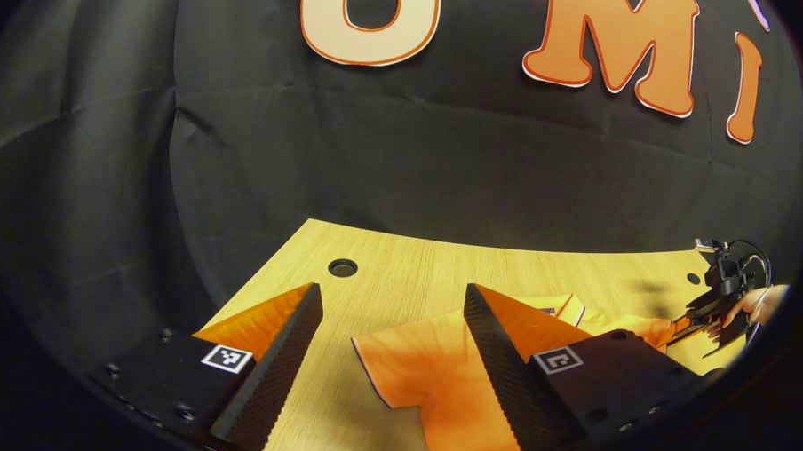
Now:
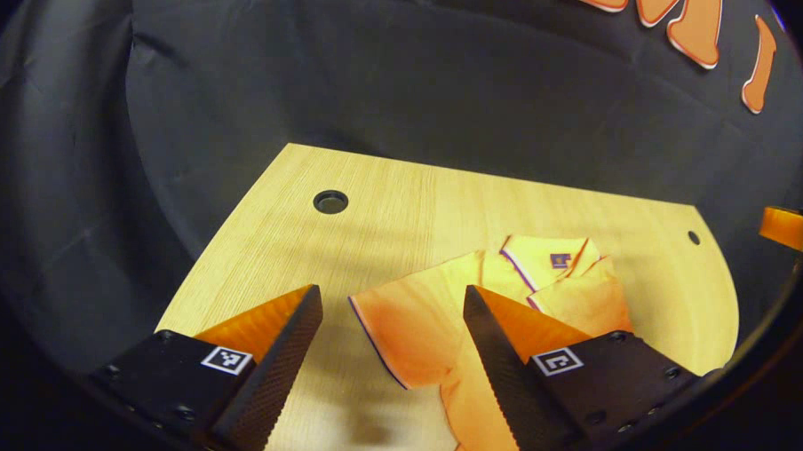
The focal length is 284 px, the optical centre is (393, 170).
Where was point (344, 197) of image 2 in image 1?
[354, 265]
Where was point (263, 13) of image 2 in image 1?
[289, 106]
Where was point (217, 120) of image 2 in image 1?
[248, 192]
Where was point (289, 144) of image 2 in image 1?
[309, 219]
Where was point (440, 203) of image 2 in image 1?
[436, 270]
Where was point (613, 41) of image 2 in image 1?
[582, 116]
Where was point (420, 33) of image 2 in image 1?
[416, 127]
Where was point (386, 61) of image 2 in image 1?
[390, 151]
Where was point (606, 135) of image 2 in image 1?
[588, 200]
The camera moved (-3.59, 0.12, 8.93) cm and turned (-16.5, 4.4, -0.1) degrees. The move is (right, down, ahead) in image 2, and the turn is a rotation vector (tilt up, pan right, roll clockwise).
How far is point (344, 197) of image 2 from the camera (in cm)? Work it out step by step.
In image 1: (354, 265)
Lens distortion: too large to triangulate
Depth by eye ≈ 44.0 cm
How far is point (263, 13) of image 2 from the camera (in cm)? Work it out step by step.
In image 1: (289, 106)
Lens distortion: too large to triangulate
Depth by eye ≈ 36.3 cm
